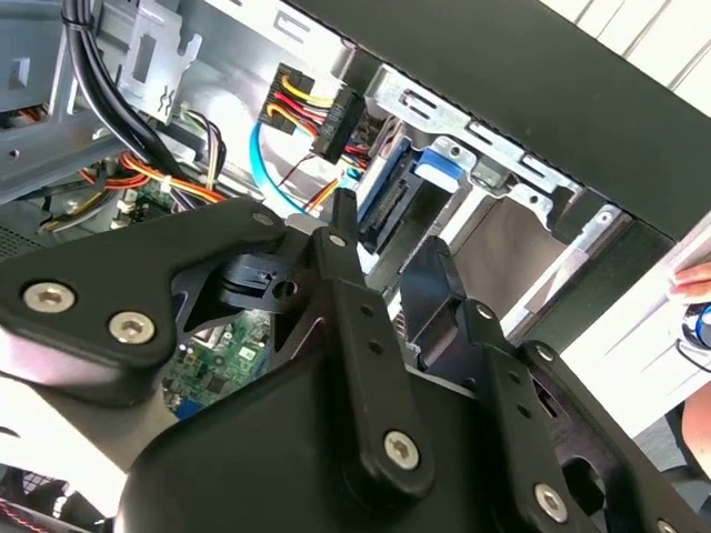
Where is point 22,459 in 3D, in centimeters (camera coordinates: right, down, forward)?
(-5.2, 3.1, 6.8)

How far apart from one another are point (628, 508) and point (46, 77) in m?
0.34

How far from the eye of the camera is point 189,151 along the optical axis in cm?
32.6

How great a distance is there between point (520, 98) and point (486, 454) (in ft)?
0.35

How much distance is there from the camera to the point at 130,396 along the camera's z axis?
6.5 centimetres

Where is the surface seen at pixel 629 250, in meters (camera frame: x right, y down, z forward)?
(0.098, -0.005, 0.155)

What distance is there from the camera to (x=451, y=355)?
11.3 centimetres

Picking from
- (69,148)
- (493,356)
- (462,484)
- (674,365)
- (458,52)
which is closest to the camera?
(462,484)

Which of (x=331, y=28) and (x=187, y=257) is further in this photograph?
(x=331, y=28)

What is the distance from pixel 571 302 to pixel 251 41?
0.26 m

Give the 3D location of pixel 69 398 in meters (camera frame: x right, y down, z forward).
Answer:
(-0.041, 0.019, 0.063)

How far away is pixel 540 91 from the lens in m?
0.13

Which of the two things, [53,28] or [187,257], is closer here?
[187,257]

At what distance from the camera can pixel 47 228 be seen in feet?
1.12

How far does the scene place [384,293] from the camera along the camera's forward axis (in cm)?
19.8

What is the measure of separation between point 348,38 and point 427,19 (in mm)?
24

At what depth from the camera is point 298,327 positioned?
0.336 feet

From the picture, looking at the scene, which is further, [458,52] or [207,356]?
[207,356]

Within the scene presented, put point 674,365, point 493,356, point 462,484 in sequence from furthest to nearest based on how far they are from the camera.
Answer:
point 674,365
point 493,356
point 462,484

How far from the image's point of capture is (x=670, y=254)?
33.9cm

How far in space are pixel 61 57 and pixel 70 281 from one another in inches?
7.32

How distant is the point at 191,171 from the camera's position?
33.3 centimetres

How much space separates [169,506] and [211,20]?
0.31 meters
